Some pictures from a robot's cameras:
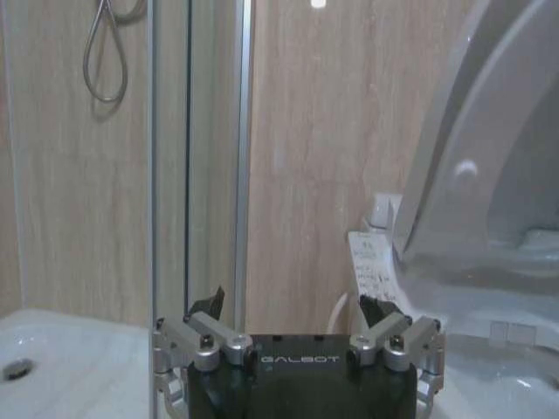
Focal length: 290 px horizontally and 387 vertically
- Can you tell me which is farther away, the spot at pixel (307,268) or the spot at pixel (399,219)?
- The spot at pixel (307,268) is the farther one.
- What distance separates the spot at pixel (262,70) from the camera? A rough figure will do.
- Its depth is about 887mm.
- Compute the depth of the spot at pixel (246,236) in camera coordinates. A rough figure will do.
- The depth is 930mm.
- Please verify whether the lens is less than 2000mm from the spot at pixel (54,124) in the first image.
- yep
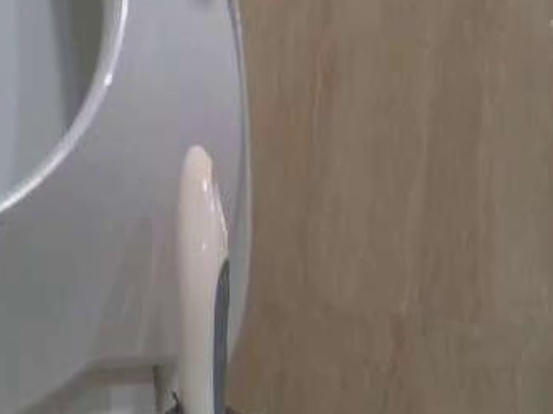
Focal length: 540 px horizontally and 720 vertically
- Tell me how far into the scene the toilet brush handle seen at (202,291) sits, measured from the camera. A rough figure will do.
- 209mm from the camera.
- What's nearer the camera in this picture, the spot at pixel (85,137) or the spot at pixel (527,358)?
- That would be the spot at pixel (85,137).
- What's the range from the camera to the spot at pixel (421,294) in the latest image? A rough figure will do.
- 528mm, roughly.
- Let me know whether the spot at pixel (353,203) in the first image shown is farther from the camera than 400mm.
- yep
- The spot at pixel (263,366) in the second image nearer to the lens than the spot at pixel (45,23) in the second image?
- nope
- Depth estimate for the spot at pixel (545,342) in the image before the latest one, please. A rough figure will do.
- Close to 533mm.
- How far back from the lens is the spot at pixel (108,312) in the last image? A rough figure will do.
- Estimated at 248mm.
